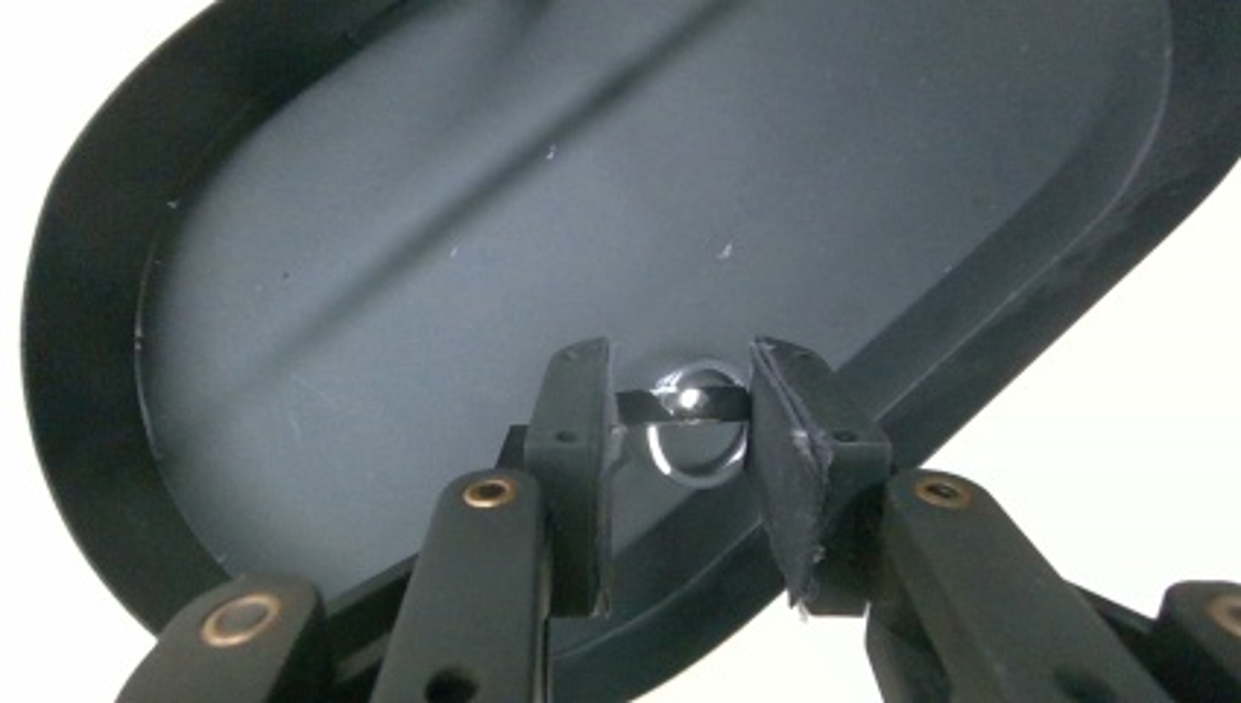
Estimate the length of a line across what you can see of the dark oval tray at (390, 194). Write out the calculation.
Physical size ~ 21.1 cm
Edges: (27, 313), (1081, 313)
Apparent size = 1081 - 27 = 1054 px
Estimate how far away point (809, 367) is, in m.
0.097
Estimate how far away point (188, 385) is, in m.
0.137
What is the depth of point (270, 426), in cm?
13.9
